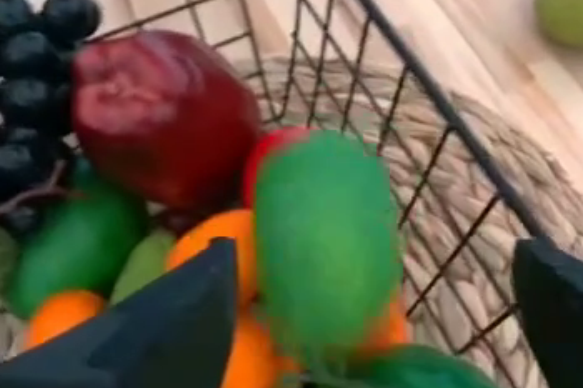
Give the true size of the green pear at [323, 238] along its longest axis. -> Approximately 7.0 cm
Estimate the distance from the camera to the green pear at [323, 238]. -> Approximately 15.0 cm
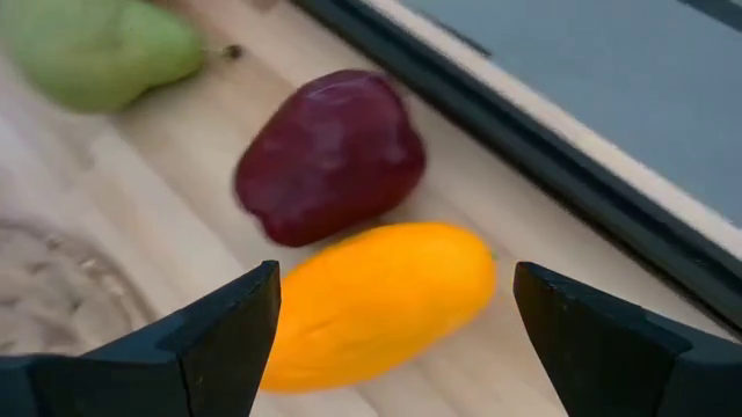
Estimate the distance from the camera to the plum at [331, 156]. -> Approximately 14.2 cm
